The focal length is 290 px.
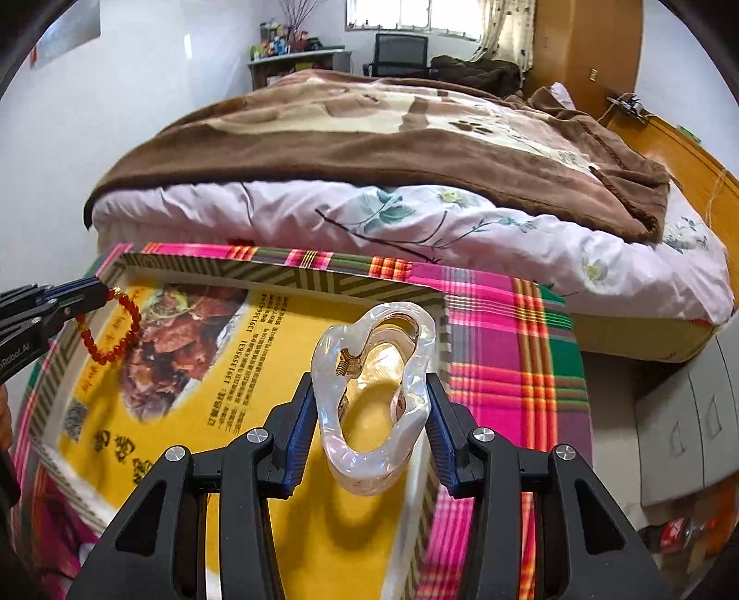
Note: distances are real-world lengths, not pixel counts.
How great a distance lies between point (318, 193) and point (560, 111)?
1.52m

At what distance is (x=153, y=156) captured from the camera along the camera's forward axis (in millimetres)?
472

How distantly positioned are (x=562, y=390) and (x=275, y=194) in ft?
1.47

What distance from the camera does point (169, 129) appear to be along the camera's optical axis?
0.55 metres

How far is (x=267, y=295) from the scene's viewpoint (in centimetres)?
21.5

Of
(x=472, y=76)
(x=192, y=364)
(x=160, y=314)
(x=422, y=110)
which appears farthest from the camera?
(x=472, y=76)

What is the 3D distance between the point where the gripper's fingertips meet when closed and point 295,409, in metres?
0.04

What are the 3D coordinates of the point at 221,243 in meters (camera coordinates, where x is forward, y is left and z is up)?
(0.463, 0.267, 0.123)

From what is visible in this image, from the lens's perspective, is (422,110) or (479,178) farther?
(422,110)

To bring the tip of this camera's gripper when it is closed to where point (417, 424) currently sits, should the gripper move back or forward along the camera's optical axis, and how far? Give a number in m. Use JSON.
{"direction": "back", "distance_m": 0.034}

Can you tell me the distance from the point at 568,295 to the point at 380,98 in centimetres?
80.6

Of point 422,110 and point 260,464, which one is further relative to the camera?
point 422,110

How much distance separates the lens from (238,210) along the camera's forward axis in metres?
0.42

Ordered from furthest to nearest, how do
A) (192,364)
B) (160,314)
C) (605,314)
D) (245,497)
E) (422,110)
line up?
(422,110) > (605,314) > (160,314) > (192,364) > (245,497)

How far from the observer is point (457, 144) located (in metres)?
0.56

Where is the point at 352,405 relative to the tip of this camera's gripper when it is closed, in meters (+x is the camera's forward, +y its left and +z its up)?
(0.038, 0.010, -0.022)

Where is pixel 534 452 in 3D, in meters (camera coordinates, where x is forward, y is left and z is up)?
(0.071, -0.054, -0.046)

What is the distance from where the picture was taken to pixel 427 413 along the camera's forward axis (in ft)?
0.32

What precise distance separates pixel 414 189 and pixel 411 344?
349mm

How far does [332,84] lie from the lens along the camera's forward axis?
850 mm

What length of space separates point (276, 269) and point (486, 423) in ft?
0.59

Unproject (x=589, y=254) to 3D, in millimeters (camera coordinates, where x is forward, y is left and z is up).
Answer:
(367, -376, 95)

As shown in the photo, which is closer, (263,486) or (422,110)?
(263,486)

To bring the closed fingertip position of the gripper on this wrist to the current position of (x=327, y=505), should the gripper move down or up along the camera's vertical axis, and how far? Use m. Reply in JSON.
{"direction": "down", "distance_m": 0.072}

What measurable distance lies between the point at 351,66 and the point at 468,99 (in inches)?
51.04

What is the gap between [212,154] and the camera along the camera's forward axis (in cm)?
49.4

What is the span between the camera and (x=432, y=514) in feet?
0.34
